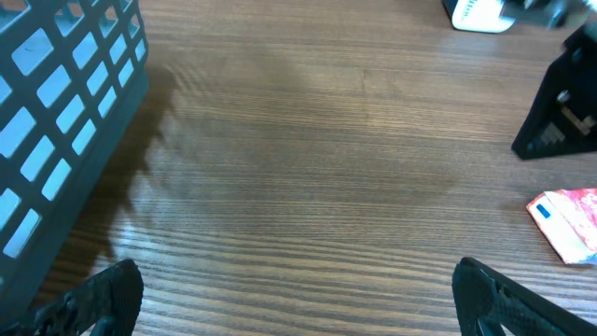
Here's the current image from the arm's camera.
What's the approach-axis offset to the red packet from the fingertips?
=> 12 centimetres
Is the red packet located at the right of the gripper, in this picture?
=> Yes
